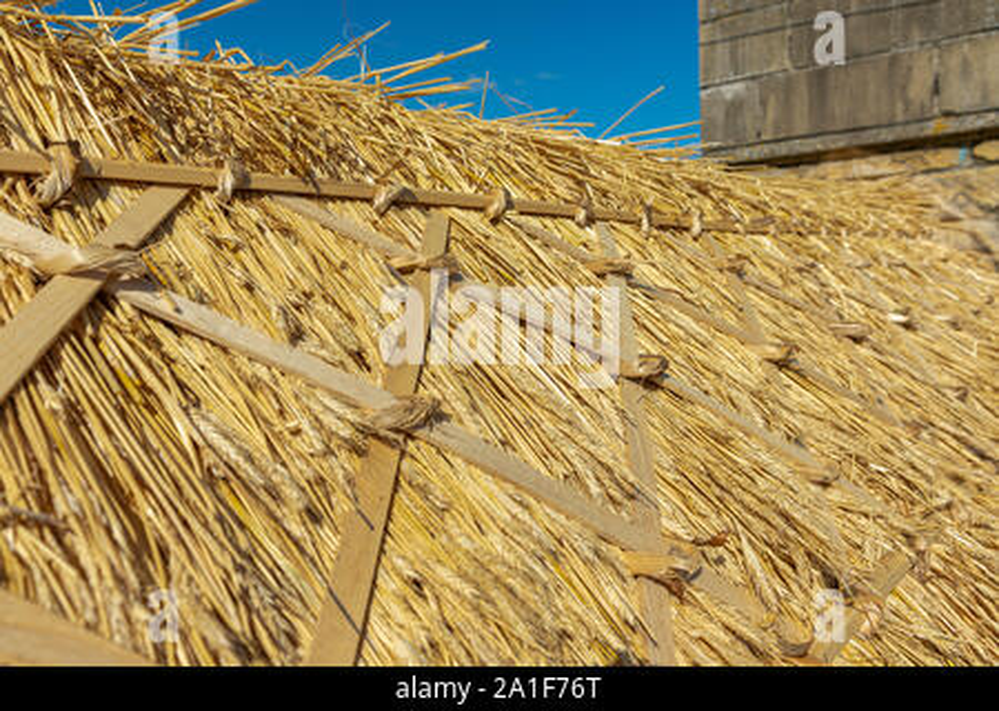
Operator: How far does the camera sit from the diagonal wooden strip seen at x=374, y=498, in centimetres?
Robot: 113.4 centimeters
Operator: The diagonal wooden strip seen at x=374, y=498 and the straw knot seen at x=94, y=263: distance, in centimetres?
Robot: 27.5 centimeters
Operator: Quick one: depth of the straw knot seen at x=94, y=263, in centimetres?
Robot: 112.3 centimeters
